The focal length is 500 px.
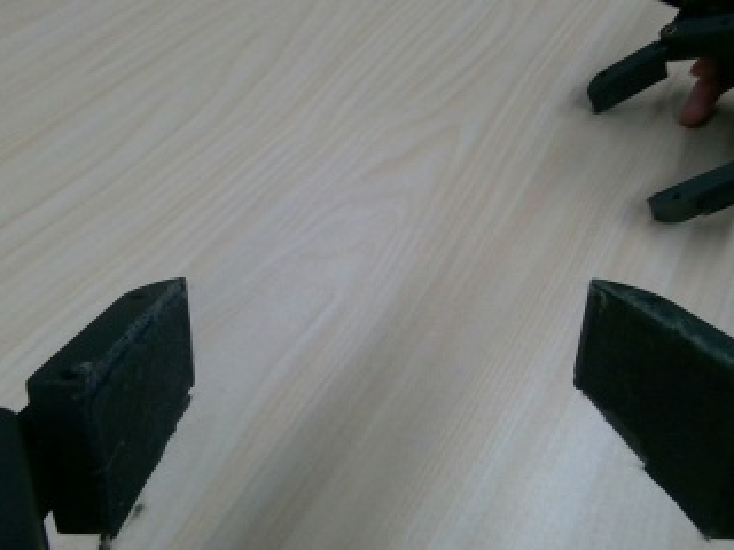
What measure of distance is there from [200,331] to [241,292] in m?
0.024

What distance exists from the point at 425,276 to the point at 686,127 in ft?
0.663

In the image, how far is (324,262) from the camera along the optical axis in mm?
226

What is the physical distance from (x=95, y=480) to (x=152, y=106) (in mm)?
247

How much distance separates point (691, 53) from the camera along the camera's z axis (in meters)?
0.276

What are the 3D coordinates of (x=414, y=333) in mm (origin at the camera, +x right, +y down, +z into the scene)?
(20, 25, 213)

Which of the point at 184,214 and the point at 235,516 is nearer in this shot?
the point at 235,516

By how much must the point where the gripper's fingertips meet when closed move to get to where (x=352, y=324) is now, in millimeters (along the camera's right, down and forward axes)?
(-10, 13, 98)

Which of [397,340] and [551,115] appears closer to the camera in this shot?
[397,340]

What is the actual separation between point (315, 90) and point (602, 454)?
23.1 cm

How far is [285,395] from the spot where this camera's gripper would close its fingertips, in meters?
0.096

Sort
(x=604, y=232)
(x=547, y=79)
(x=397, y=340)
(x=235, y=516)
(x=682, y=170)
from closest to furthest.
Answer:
(x=235, y=516) → (x=397, y=340) → (x=604, y=232) → (x=682, y=170) → (x=547, y=79)

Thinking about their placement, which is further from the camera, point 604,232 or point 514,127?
point 514,127

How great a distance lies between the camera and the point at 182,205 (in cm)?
23.2

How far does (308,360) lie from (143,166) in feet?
0.430

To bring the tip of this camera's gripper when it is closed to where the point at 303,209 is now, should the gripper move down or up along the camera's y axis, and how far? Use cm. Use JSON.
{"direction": "up", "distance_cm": 3.9}

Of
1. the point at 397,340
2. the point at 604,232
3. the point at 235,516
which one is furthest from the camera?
the point at 604,232

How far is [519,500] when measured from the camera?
0.185 m

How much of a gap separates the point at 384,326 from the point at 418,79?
0.166 meters

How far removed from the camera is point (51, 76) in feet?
0.873

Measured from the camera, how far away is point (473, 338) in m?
0.216

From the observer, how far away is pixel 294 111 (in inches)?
10.77

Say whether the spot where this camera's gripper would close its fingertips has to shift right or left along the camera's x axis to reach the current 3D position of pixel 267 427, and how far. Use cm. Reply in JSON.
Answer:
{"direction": "left", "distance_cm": 4.2}

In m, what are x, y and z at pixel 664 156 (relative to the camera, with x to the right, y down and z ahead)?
(0.168, -0.067, 0.291)

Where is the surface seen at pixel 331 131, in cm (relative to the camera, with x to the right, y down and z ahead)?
(-2.0, -7.8, 26.9)

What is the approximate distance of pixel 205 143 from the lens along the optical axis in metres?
0.254

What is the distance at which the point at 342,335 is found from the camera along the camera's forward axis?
0.685 feet
